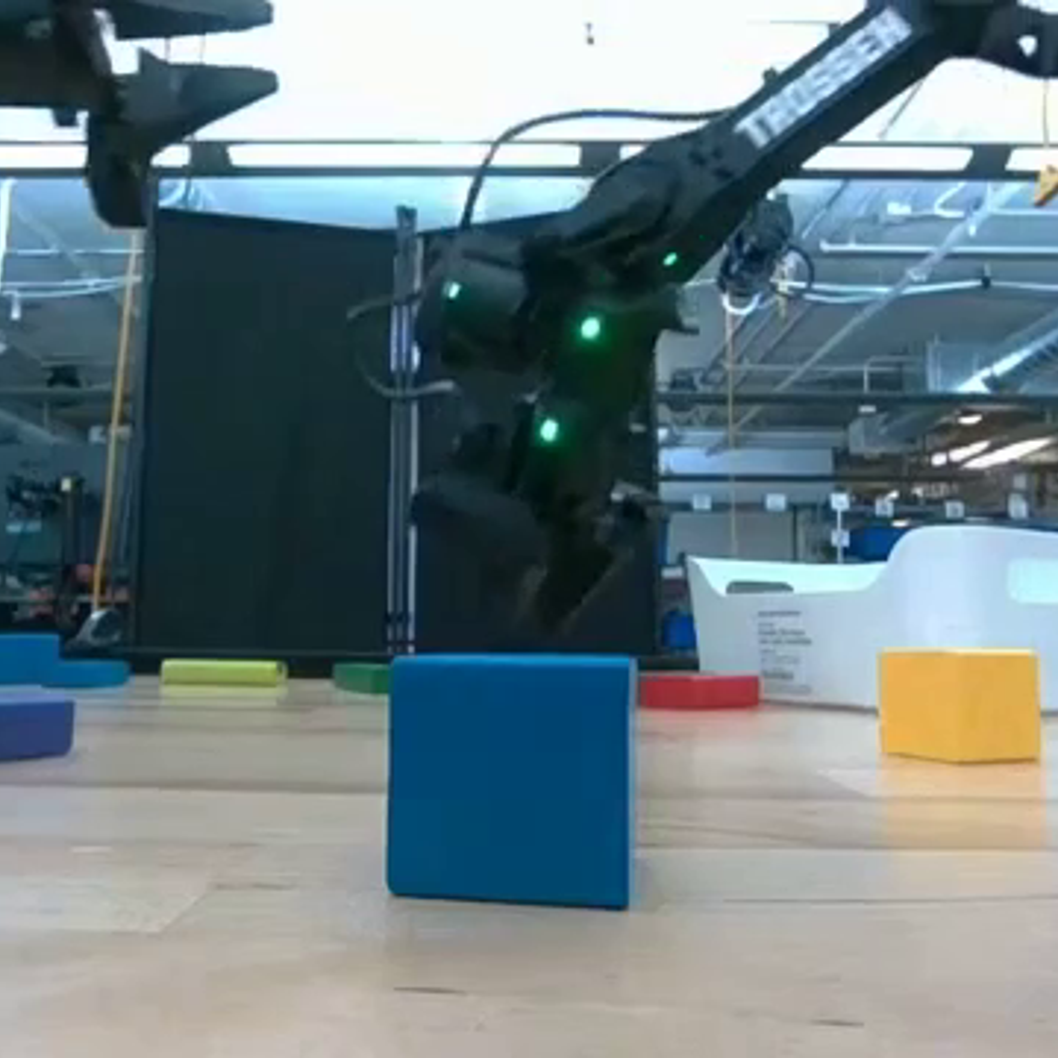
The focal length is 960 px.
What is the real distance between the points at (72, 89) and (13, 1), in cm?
4.8
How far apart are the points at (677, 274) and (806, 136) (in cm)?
9.3
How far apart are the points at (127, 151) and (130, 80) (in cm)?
3.5
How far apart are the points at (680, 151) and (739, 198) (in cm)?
4.1
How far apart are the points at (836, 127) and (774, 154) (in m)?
0.040
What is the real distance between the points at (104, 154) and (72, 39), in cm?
5.3
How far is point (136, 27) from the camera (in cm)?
41.7
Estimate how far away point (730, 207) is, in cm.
50.9
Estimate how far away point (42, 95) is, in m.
0.439
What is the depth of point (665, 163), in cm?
49.7
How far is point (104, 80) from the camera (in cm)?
46.3
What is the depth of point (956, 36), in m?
0.480
